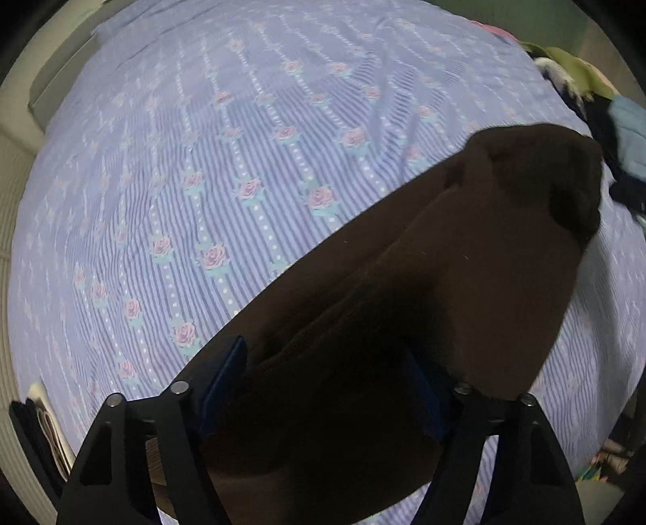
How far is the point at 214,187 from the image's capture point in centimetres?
20.9

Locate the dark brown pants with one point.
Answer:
(424, 282)

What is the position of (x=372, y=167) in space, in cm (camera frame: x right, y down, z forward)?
(4.6, -9.4, 20.0)

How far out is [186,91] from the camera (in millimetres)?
250

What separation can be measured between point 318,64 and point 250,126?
0.138 metres

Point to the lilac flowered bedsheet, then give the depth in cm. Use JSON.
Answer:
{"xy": [201, 161], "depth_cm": 21.9}

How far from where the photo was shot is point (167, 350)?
7.16 inches

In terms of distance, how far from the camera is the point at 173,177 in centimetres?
21.9

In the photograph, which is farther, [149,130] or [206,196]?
[149,130]

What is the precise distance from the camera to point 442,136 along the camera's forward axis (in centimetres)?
20.2

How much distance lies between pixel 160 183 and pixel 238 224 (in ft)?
0.396

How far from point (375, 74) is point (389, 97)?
0.172 ft

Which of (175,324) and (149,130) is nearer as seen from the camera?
(175,324)

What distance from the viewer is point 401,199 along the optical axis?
168mm

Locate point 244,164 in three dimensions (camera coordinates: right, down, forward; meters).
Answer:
(-0.071, -0.105, 0.212)

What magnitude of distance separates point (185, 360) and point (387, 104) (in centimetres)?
31.6

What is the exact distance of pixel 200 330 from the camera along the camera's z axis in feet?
0.601

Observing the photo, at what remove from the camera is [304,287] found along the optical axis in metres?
0.162

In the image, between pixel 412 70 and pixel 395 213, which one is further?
pixel 412 70
